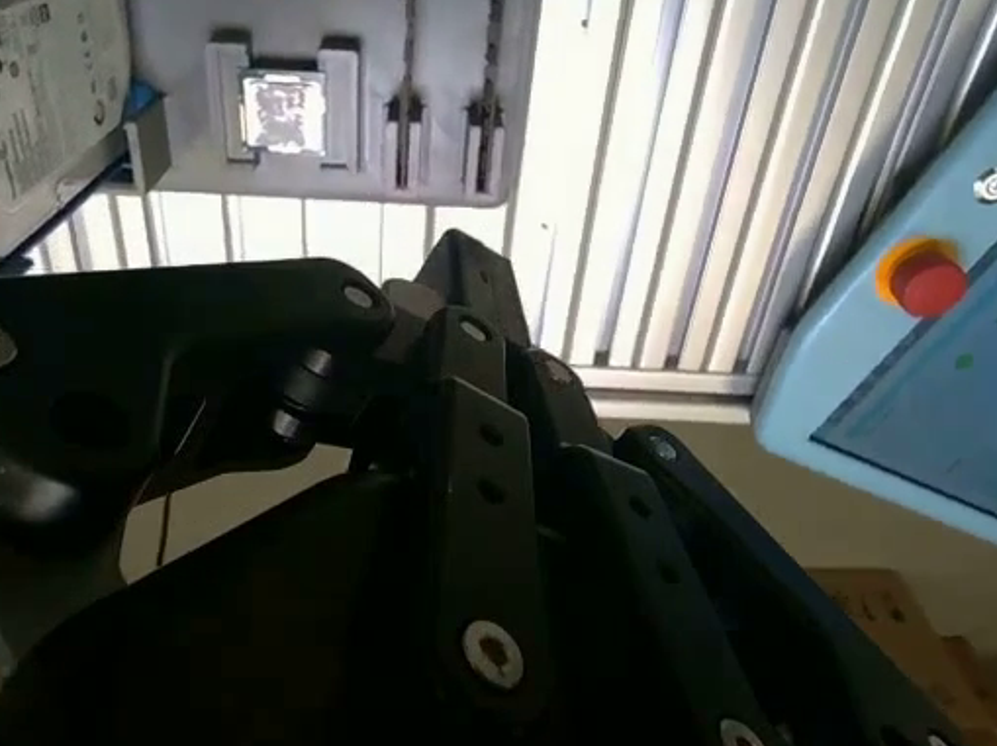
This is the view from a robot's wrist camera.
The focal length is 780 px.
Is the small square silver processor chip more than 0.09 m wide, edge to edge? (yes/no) no
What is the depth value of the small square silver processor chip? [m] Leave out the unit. 0.335
